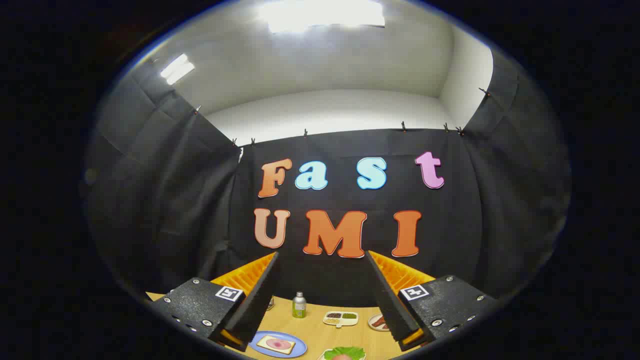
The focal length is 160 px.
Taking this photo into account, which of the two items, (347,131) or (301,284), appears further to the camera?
(347,131)

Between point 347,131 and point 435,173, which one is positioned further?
point 347,131

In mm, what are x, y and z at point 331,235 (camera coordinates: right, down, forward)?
(41, 327, 910)

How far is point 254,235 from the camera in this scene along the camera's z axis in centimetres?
108.1

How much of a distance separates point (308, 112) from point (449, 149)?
74.15 inches

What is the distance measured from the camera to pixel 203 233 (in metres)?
0.94

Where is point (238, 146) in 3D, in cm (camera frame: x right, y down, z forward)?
(-86.6, -46.1, 145.0)

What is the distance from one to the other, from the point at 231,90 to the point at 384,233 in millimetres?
3218

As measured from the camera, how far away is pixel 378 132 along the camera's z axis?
43.64 inches

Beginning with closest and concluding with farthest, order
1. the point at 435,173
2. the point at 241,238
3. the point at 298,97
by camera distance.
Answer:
the point at 435,173
the point at 241,238
the point at 298,97

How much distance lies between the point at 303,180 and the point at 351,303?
97.3 cm

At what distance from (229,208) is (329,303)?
1.13 meters

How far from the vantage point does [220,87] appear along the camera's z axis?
1902 mm

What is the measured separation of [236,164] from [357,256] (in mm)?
1353

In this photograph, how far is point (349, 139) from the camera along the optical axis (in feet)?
3.75

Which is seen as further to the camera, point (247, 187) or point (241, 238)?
point (247, 187)

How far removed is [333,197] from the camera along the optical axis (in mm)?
999

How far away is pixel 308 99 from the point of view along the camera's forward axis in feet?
7.32

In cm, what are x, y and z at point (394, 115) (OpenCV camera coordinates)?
(95.7, -110.9, 190.0)

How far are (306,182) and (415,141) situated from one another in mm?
847

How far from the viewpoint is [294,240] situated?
38.04 inches

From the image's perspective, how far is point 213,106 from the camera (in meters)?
2.32

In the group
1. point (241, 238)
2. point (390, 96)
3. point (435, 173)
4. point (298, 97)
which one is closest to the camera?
point (435, 173)
